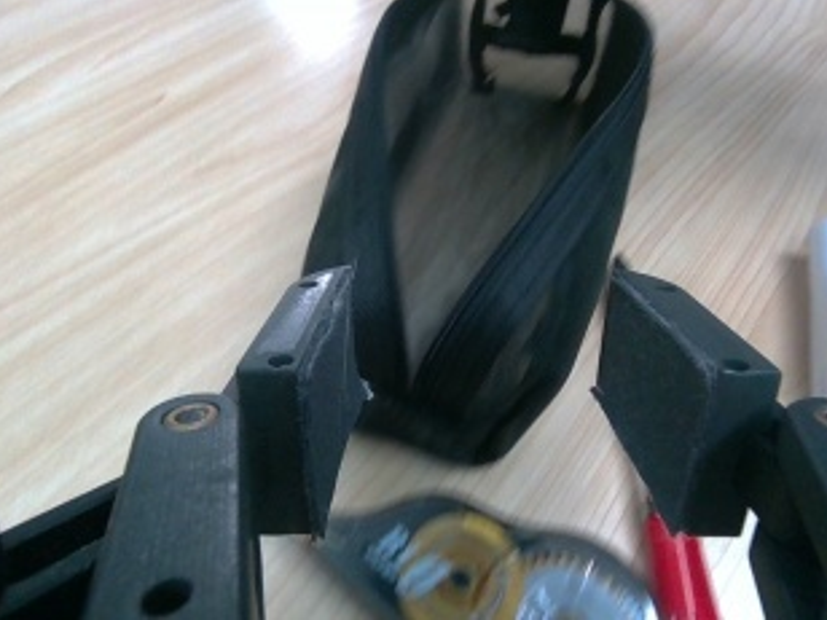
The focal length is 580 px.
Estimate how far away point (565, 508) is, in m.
0.166
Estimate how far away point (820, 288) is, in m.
0.201
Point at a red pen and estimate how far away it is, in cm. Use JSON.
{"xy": [680, 583], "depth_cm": 14.8}
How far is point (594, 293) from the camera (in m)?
0.141
